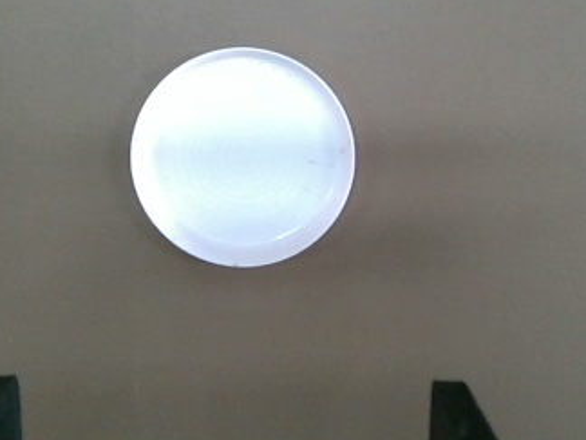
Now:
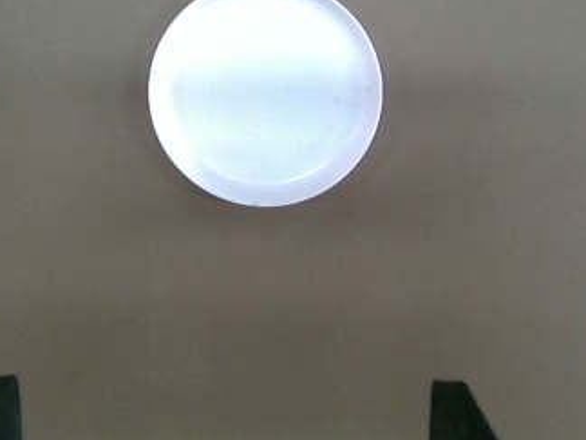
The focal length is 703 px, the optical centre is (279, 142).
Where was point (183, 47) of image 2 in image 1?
[163, 114]
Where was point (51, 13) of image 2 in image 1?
[37, 85]
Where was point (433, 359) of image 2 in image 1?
[417, 415]
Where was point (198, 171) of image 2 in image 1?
[179, 233]
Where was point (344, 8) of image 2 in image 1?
[315, 74]
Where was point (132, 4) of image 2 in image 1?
[115, 75]
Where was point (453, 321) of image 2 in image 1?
[434, 376]
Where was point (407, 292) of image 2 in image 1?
[388, 348]
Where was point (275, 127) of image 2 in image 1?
[254, 189]
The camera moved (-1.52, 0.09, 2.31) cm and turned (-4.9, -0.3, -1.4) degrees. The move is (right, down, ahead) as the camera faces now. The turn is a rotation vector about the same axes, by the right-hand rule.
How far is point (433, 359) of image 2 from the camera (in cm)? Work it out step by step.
Match in image 1: (417, 415)
Lens distortion: small
Corrected for the turn = (417, 415) rotated by (4.9, 0.3, 1.4) degrees = (411, 351)
Parallax in x = 411 - 433 = -22 px
Pixels from centre = 411 - 279 = 132 px
Depth = (focal length * move right - pixels from centre * move ahead) / parallax = (703 * (-1.52) - 132 * 2.31) / (-22) = (-1068.56 - 304.92) / (-22) = -1373.48 / (-22) = 62.4 cm
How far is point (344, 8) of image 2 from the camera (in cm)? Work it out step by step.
Match in image 1: (315, 74)
Lens distortion: small
Corrected for the turn = (315, 74) rotated by (4.9, 0.3, 1.4) degrees = (322, 14)
Parallax in x = 322 - 344 = -22 px
Pixels from centre = 322 - 279 = 43 px
Depth = (focal length * move right - pixels from centre * move ahead) / parallax = (703 * (-1.52) - 43 * 2.31) / (-22) = (-1068.56 - 99.33) / (-22) = -1167.89 / (-22) = 53.1 cm
